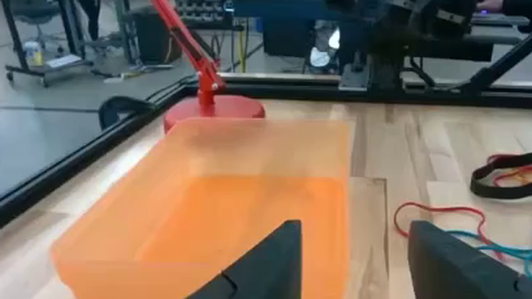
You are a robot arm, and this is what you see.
Please estimate the fingertips' distance from the bin at <212, 226>. Give it in mm. Tell me briefly.
The bin at <212, 226> sits 229 millimeters from the gripper's fingertips.
